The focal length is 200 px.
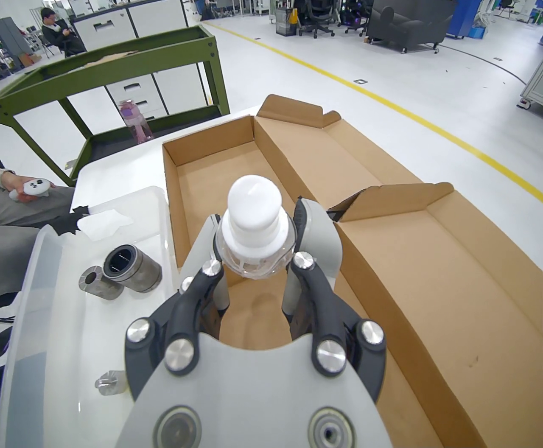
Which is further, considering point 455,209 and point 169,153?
point 169,153

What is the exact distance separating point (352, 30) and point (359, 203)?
4.940m

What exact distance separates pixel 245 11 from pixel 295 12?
2.904m

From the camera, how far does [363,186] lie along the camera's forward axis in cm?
37.2

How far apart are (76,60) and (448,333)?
4.288ft

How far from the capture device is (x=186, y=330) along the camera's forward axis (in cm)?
6.4

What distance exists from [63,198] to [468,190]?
75.76 inches

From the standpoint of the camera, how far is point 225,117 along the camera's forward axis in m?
0.601

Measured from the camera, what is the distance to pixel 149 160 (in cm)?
52.2

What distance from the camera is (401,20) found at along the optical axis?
7.755ft

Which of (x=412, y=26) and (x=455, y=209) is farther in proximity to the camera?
(x=412, y=26)

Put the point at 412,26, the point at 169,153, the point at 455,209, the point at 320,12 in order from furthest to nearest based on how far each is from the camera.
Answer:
1. the point at 320,12
2. the point at 412,26
3. the point at 169,153
4. the point at 455,209

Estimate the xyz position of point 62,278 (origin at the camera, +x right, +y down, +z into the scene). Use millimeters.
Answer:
(-316, 97, 296)

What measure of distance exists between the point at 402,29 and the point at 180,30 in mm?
3221

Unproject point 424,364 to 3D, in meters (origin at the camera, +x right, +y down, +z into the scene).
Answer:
(0.156, 0.145, 0.183)

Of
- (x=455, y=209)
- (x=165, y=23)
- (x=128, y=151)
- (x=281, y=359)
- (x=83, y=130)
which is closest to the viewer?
(x=281, y=359)

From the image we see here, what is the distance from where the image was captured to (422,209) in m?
0.342

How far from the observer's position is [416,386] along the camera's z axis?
0.648 feet

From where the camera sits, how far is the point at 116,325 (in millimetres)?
291

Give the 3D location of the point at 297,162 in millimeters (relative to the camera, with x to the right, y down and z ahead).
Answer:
(55, -93, 357)

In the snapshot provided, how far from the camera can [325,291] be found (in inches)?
3.05

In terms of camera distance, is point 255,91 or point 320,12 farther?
point 320,12

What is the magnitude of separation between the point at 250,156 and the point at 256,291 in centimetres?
30.8
